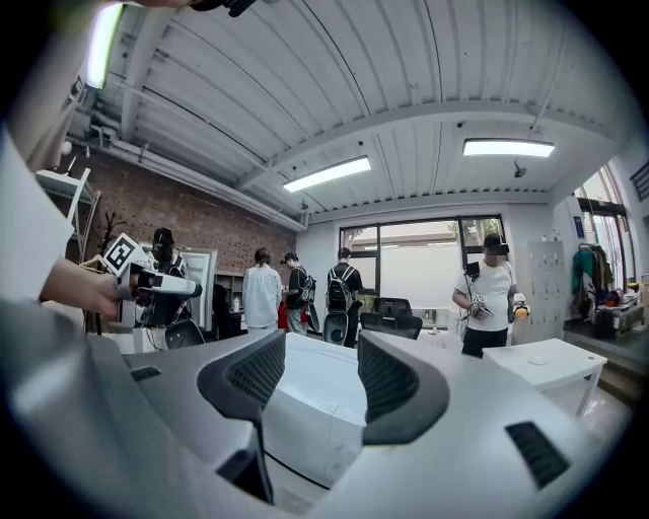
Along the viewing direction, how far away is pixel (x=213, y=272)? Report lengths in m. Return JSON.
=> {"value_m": 1.40}
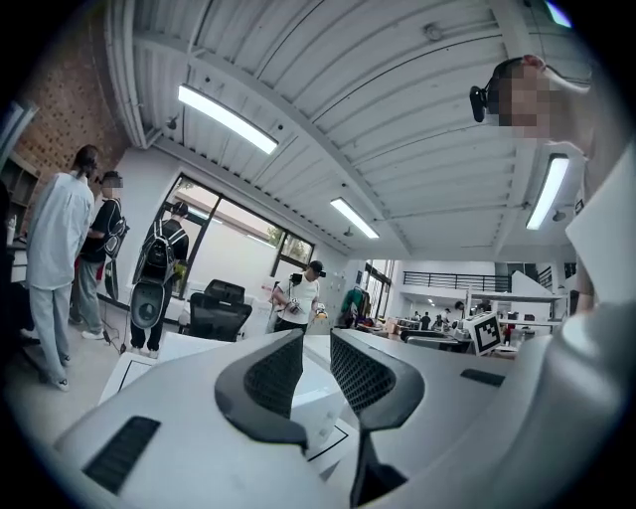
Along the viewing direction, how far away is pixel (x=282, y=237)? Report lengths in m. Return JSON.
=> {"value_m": 3.75}
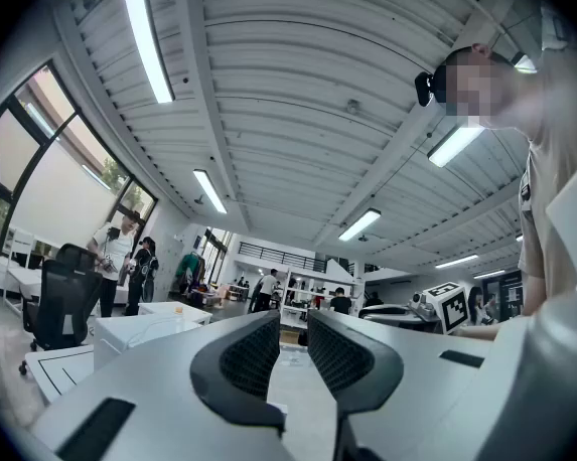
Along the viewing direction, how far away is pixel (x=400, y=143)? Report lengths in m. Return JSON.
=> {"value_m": 1.19}
